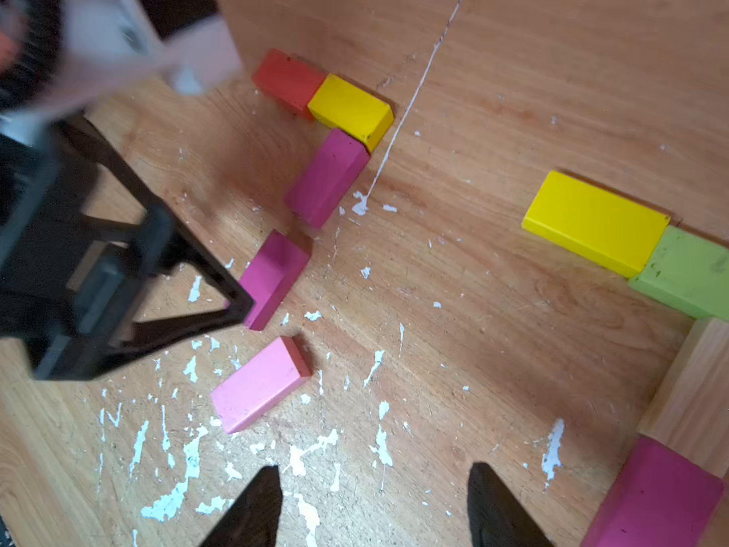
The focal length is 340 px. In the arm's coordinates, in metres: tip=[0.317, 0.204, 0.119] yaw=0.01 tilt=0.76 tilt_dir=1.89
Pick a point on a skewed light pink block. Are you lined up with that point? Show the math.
Skewed light pink block: pixel (262, 384)
Where the gripper would land if it went straight down: (429, 436)
Offset right in the picture ≈ -0.103 m
Offset up in the picture ≈ 0.027 m
Picture right, in the arm's axes = (cos(yaw), sin(yaw)) = (cos(0.01), sin(0.01)) = (1.000, 0.010)
Picture up, in the arm's axes = (-sin(yaw), cos(yaw)) = (-0.010, 1.000)
Move = offset right × picture right + offset up × picture up = -0.103 × (1.000, 0.010) + 0.027 × (-0.010, 1.000) = (-0.103, 0.026) m
Target = tip + move = (0.317, 0.204) + (-0.103, 0.026) = (0.214, 0.230) m
Distance to move = √((-0.103)² + 0.026²) = 0.106 m
Lined up (within 0.02 m)? 0.106 ≥ 0.02, so no
